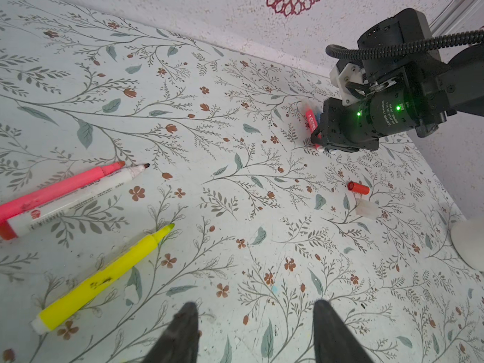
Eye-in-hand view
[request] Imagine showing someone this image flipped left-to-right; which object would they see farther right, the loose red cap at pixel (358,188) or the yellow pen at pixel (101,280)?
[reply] the yellow pen
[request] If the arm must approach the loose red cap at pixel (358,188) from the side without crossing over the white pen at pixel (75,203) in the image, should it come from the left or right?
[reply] right
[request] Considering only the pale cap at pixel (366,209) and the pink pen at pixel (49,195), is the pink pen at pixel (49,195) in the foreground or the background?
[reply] the foreground
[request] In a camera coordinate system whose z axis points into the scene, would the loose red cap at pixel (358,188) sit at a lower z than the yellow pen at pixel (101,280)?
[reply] no
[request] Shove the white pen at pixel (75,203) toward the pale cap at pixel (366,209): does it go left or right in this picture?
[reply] right
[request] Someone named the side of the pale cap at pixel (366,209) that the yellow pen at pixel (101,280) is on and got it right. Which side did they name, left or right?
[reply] left
